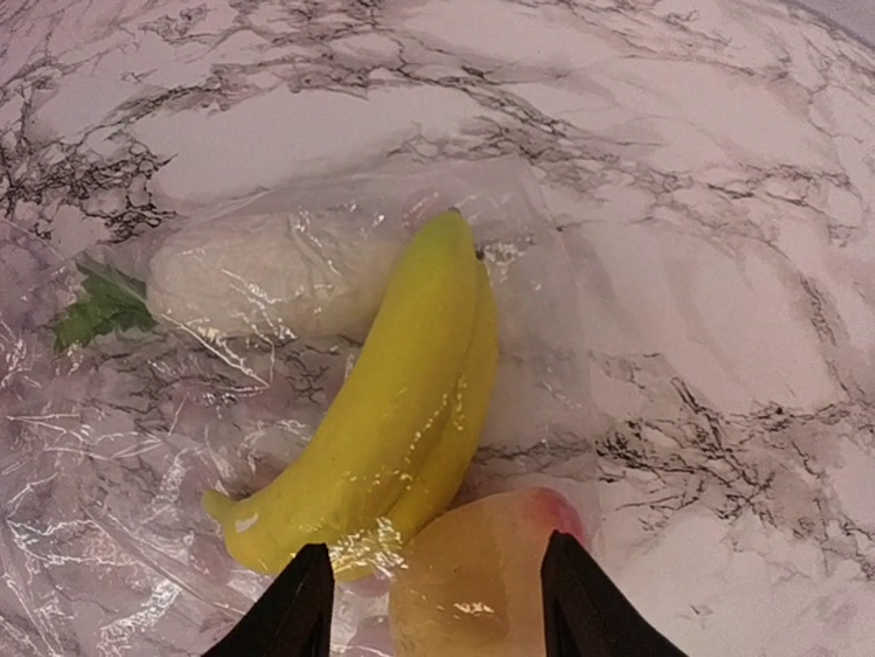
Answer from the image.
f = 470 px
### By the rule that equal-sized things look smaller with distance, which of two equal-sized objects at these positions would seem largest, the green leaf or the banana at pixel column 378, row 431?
the banana

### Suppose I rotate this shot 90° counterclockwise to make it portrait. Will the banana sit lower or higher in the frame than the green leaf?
higher

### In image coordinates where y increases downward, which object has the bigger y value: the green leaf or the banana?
the banana

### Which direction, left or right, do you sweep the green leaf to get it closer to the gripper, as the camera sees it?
right

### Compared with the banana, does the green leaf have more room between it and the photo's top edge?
no

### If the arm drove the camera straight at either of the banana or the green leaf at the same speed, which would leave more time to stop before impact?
the green leaf

